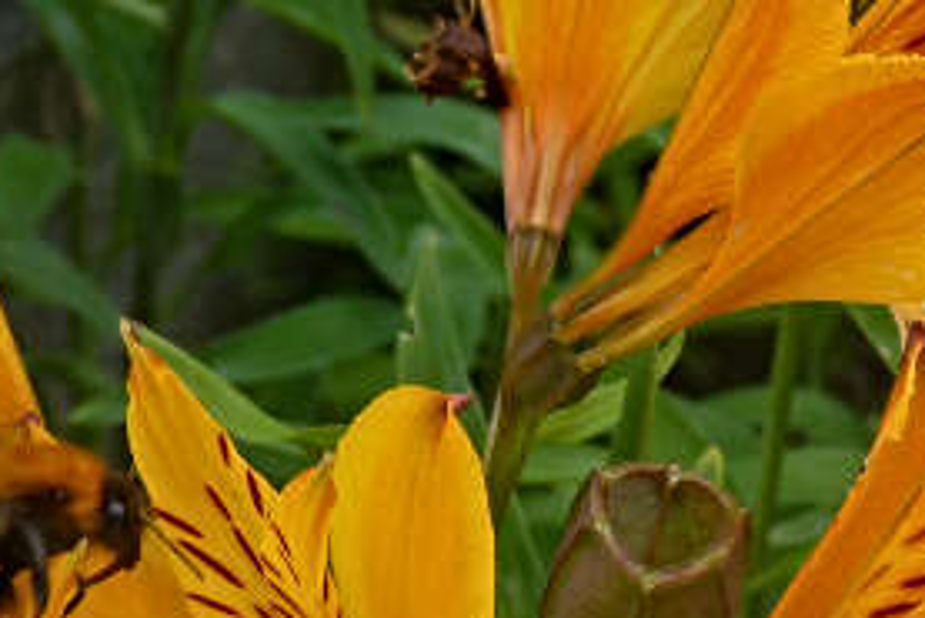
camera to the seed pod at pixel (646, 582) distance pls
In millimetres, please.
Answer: 263 millimetres
